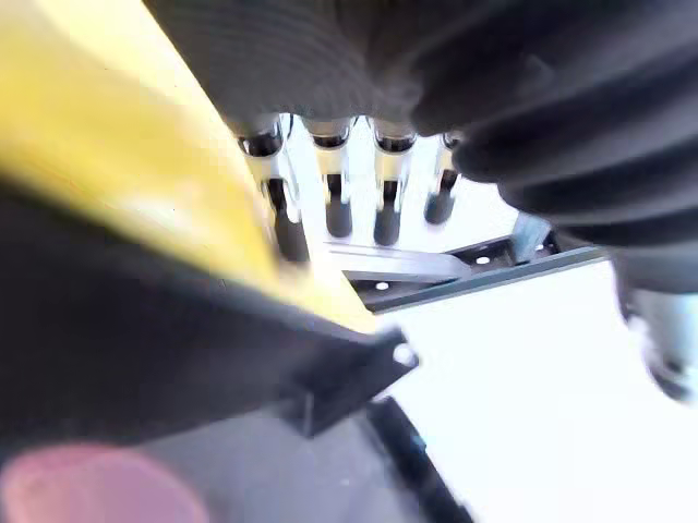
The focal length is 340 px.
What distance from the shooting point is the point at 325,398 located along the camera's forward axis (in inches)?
4.94

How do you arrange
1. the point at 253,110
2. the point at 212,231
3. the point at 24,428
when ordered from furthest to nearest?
1. the point at 212,231
2. the point at 253,110
3. the point at 24,428

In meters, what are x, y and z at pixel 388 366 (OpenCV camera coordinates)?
(0.012, 0.032, 0.128)

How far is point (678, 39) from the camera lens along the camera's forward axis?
0.168 ft

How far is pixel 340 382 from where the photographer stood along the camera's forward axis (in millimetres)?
127

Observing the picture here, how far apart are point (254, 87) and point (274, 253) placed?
0.080 meters

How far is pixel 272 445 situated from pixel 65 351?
0.068 meters

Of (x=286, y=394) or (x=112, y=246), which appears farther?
(x=286, y=394)

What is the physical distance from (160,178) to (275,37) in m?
0.064

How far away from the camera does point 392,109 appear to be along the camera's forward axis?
75 mm

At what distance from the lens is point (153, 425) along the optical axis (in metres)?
0.083

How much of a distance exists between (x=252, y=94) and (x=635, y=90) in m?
0.076

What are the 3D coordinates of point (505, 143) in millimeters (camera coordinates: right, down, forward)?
(30, -28, 69)

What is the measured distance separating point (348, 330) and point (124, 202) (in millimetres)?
74

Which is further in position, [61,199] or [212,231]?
[212,231]

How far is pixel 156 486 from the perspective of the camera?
0.080 m

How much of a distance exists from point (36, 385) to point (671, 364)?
0.672 ft

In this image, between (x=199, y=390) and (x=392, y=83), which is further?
(x=199, y=390)

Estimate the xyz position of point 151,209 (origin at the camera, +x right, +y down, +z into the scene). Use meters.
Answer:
(-0.057, -0.020, 0.096)

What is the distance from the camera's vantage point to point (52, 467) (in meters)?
0.065

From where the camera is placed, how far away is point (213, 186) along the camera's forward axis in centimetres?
12.8

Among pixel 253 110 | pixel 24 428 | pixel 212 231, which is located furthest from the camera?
pixel 212 231

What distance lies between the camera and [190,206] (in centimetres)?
11.2
